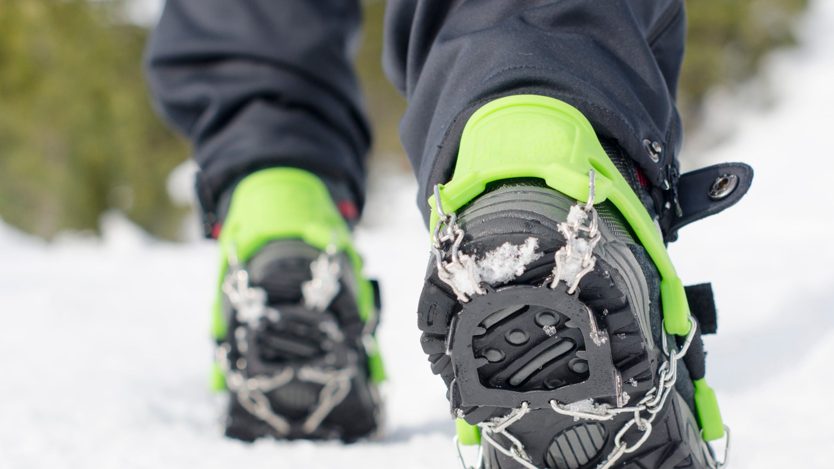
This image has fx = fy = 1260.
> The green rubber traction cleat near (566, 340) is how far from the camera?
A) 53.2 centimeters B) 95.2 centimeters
A
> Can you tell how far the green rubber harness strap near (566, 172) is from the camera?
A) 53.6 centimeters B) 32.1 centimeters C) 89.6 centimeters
A
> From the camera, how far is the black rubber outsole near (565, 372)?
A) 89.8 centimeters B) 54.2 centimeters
B
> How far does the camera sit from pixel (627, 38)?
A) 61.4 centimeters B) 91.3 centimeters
A
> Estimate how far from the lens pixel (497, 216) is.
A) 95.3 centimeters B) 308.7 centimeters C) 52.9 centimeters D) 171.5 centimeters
C
